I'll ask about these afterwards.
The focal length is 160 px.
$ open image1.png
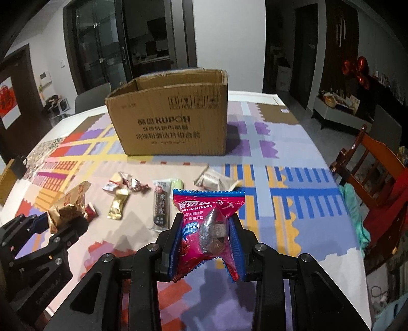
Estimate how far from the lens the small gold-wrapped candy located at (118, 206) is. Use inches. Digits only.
9.5
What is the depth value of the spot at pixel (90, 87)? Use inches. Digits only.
53.7
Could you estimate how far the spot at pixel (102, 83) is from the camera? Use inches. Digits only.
53.1
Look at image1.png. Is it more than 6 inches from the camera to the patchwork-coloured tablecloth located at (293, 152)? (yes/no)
yes
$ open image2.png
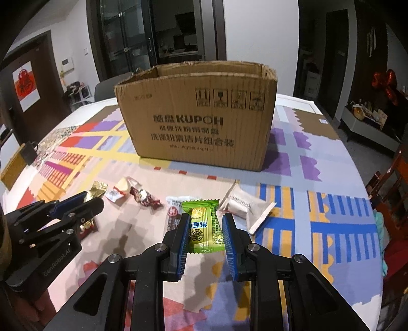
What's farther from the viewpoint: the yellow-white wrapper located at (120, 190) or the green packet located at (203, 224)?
yellow-white wrapper
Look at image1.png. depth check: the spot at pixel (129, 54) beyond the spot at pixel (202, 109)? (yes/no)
yes
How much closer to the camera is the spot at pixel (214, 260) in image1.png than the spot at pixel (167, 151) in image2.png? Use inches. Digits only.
2.9
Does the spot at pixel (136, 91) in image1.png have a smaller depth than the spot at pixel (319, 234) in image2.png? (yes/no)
no
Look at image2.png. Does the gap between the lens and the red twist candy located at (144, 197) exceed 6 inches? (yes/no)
yes
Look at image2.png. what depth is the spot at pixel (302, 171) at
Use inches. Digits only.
9.5
